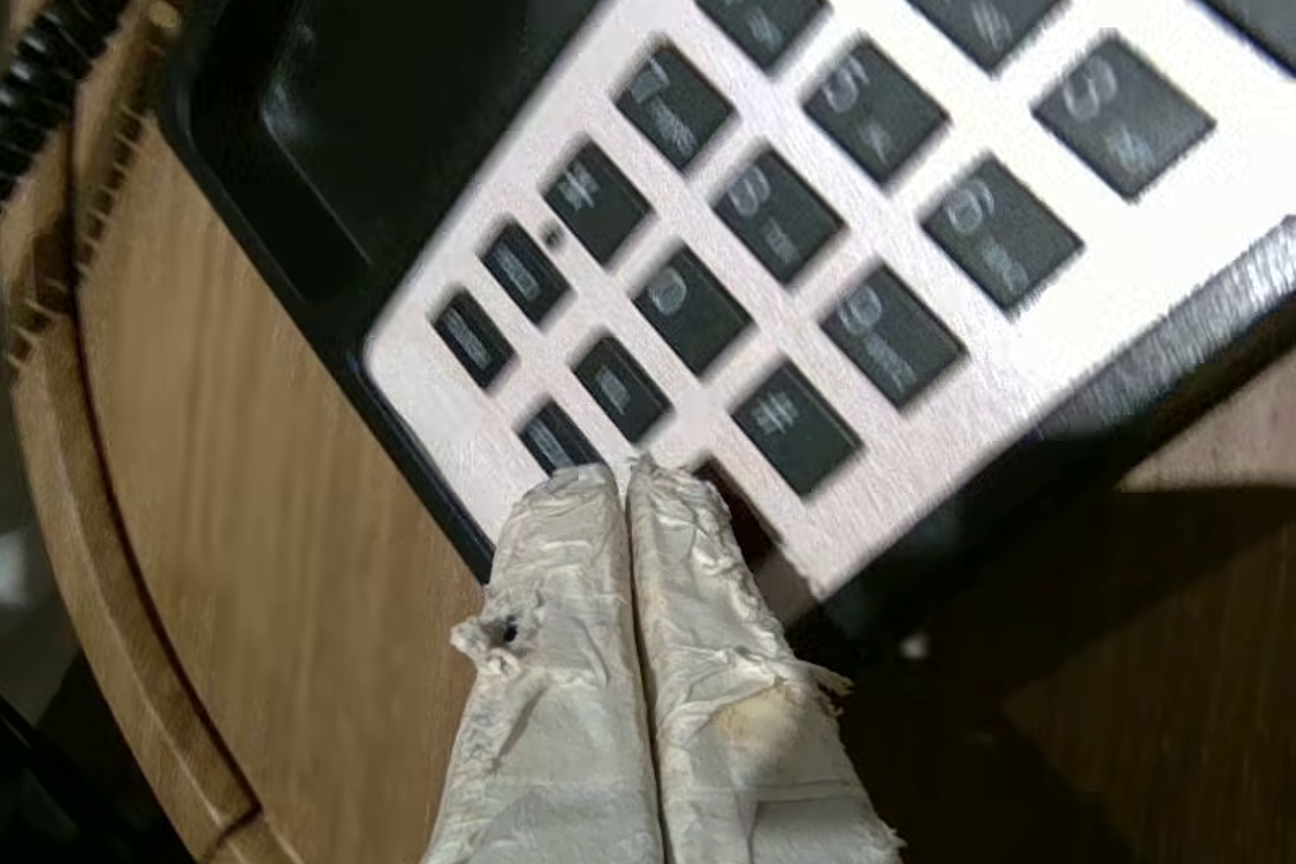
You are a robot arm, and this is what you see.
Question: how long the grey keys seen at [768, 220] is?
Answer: I'd put the grey keys seen at [768, 220] at 1.4 cm.

